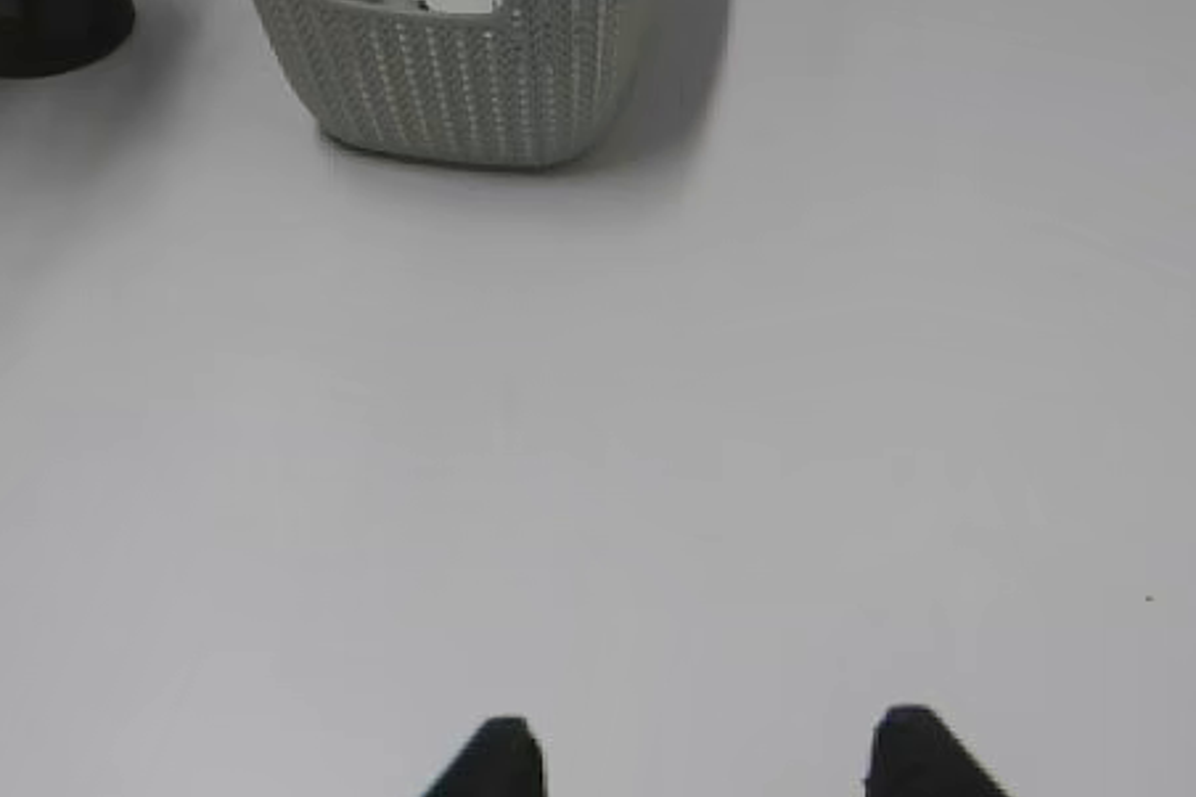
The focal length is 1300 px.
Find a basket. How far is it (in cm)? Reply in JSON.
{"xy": [514, 83], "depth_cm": 48.2}
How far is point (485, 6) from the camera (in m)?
0.588
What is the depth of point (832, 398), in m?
0.458
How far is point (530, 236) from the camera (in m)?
0.503
